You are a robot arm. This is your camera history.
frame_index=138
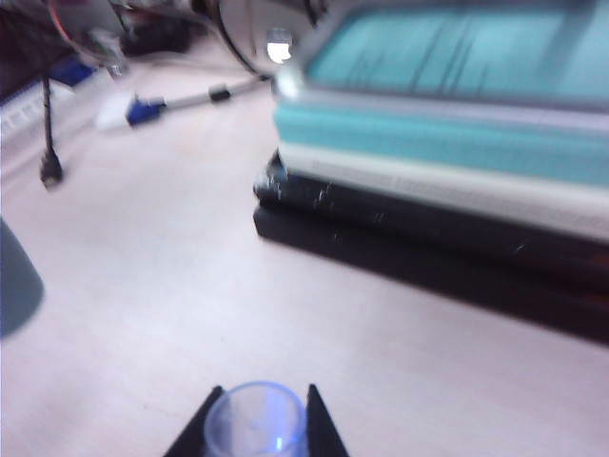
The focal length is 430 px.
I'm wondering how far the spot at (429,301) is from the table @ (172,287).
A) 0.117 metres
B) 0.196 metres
B
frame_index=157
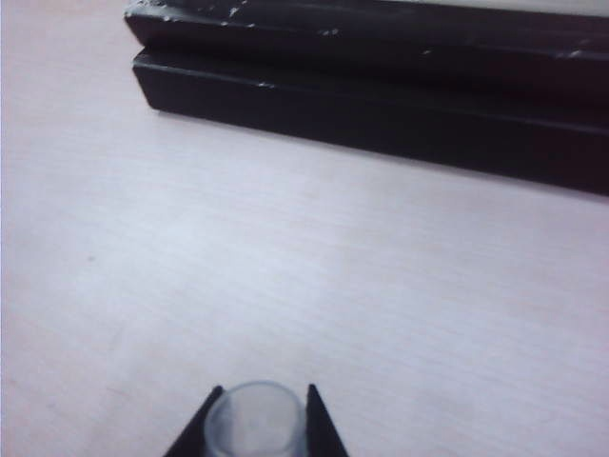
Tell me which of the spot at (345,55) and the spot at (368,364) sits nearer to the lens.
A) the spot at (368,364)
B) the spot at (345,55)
A
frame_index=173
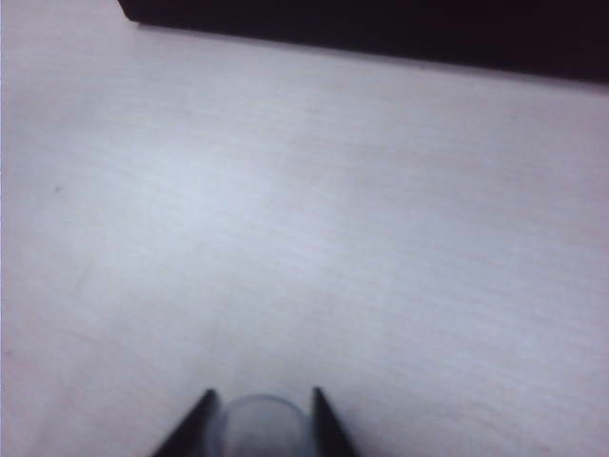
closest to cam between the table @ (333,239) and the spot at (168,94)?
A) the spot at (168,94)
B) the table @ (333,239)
B
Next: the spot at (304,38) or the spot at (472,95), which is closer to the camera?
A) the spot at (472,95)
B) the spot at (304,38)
A
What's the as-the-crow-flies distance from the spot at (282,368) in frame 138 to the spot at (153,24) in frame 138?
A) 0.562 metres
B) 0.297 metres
A
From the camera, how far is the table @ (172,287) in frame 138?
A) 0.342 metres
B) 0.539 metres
A
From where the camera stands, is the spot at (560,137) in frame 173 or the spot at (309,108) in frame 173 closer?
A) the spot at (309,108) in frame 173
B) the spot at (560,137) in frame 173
B
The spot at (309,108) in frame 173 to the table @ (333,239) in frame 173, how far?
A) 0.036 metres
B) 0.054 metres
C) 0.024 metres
B
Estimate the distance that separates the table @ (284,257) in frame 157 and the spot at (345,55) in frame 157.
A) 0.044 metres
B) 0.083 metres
B
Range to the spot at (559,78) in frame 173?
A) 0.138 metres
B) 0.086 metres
A
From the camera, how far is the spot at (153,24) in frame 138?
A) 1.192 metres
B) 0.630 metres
B
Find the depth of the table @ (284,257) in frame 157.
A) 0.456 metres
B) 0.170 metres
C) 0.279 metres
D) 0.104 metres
B
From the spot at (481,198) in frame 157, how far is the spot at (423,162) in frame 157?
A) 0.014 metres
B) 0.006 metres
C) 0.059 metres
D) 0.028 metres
D
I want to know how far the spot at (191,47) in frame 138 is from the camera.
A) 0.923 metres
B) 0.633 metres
B
